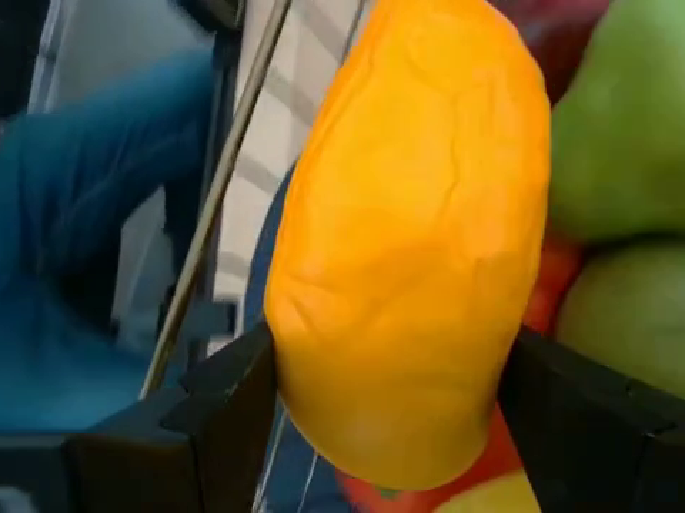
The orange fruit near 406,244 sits 3 inches from the camera.
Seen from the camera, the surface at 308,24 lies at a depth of 12 inches.
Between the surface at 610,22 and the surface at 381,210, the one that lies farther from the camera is the surface at 610,22.
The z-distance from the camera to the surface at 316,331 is 3 inches.
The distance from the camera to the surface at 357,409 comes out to 4 inches.
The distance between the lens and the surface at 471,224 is 3 inches.
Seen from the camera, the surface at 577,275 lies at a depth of 6 inches.
